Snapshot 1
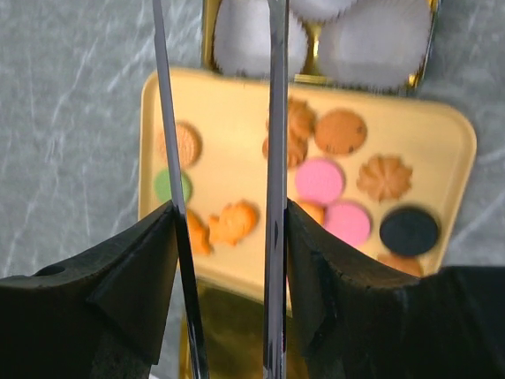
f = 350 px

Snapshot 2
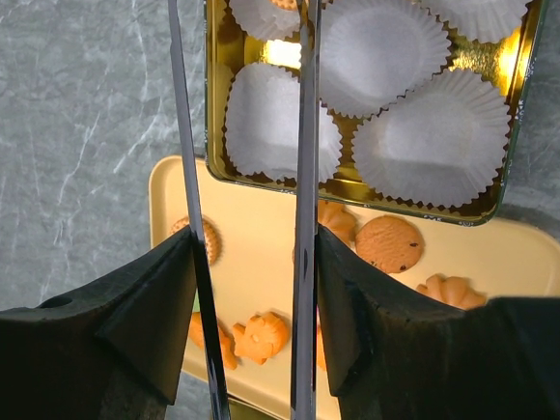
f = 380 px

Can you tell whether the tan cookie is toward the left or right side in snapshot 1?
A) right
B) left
A)
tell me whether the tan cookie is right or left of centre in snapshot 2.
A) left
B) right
B)
